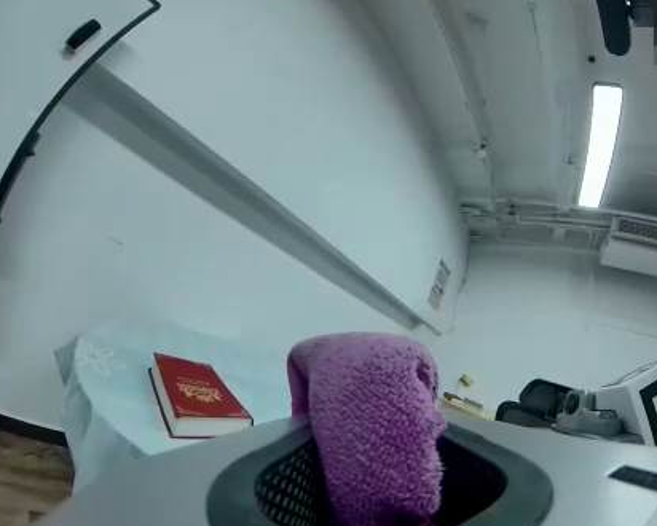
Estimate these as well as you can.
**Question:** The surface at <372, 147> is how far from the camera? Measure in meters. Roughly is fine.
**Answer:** 1.6 m

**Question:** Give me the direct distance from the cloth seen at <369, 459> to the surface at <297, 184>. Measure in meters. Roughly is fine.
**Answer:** 1.3 m

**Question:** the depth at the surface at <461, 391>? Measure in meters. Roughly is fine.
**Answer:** 2.4 m

